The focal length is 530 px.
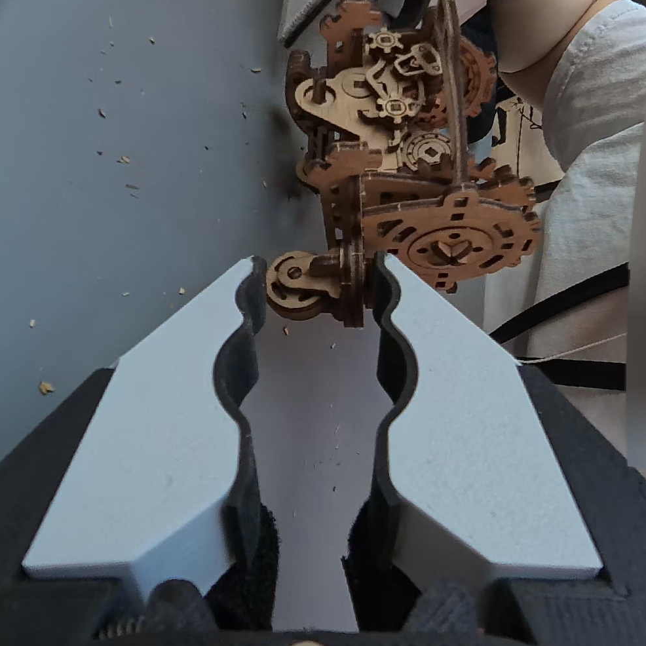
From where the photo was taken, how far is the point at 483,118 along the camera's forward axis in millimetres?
378

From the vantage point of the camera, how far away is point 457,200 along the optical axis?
0.138 meters

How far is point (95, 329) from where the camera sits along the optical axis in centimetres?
13.1

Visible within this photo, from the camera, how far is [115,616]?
6.3 centimetres

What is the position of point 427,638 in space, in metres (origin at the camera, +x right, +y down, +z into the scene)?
(0.011, 0.031, 0.054)

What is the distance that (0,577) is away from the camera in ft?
0.209

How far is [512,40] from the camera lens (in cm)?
40.9

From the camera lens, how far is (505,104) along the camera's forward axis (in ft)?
9.854

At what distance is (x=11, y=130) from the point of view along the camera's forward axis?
12.0 cm

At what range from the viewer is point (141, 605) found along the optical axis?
0.218 feet
